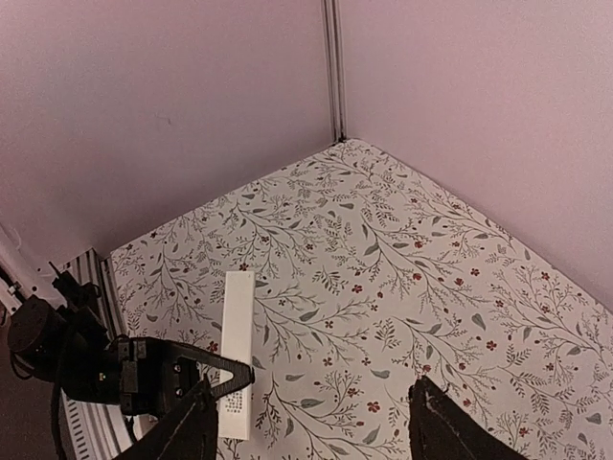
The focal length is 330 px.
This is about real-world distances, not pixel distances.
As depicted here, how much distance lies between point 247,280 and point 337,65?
69.4cm

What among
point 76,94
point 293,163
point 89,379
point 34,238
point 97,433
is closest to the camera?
point 89,379

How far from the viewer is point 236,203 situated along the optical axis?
72.2 centimetres

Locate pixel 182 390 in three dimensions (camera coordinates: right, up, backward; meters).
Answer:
(-0.105, -0.136, -0.238)

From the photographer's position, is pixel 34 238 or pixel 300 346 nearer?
pixel 300 346

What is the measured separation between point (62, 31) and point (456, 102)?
761 mm

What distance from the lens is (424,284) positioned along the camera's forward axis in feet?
1.692

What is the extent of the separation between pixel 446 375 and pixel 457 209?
14.22 inches

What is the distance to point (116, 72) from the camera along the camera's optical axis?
510 mm

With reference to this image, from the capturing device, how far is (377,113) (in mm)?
767

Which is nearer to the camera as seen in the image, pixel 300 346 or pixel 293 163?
pixel 300 346

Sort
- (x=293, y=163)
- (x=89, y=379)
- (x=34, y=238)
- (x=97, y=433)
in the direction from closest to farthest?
(x=89, y=379) → (x=97, y=433) → (x=34, y=238) → (x=293, y=163)

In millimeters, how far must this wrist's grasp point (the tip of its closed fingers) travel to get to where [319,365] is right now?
371

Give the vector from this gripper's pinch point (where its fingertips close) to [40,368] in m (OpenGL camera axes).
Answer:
(-0.227, -0.066, -0.101)

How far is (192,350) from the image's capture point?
25.1cm

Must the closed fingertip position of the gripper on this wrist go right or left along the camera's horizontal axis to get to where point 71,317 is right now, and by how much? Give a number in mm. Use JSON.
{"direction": "left", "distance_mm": 255}

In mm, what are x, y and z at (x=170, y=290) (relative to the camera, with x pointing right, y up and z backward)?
(-254, -116, -558)

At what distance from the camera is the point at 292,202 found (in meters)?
0.702

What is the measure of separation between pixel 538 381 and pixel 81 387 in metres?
0.569

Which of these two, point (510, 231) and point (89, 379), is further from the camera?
point (510, 231)

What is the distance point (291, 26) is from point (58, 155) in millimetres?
588

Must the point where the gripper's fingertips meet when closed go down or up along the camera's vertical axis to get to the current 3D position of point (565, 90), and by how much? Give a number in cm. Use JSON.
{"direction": "up", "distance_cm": 26.2}

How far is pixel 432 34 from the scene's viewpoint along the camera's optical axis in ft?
1.704

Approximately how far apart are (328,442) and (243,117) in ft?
2.229

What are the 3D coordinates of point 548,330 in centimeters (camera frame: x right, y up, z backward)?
(38.8, -16.5, -41.2)

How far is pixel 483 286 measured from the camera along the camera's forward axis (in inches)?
19.51

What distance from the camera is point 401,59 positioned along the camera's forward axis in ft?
2.023
